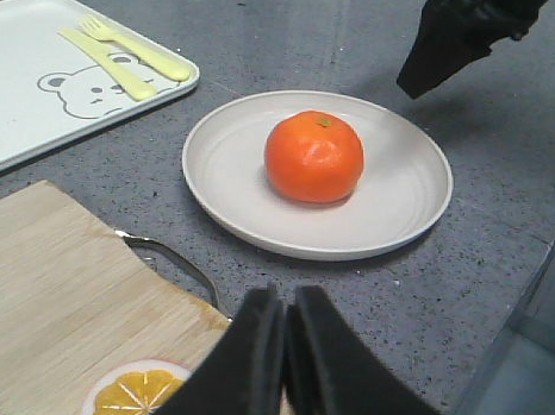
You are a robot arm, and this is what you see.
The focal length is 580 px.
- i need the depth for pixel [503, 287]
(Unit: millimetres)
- 384 mm
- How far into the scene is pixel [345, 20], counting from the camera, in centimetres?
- 70.7 cm
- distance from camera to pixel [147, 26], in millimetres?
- 650 mm
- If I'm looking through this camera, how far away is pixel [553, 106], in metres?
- 0.575 m
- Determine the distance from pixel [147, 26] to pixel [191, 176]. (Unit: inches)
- 12.1 in
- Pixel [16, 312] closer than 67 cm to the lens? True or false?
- true
